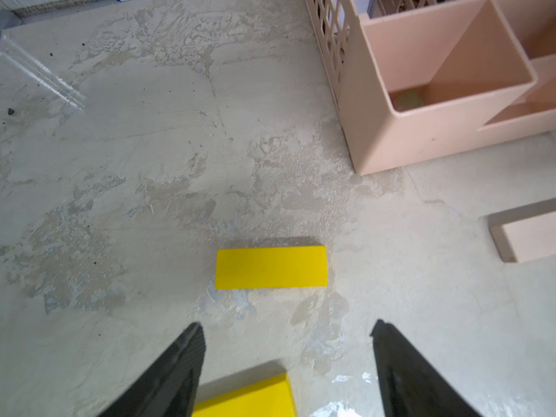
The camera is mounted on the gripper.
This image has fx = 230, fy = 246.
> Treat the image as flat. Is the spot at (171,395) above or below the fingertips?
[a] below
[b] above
[a] below
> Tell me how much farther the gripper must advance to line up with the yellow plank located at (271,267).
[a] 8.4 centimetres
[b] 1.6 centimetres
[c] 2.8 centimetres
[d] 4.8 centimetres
[a] 8.4 centimetres
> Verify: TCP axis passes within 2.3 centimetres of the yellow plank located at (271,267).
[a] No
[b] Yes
[a] No
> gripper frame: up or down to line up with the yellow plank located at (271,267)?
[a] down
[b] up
[a] down
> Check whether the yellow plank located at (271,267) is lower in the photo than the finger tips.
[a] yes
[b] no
[b] no
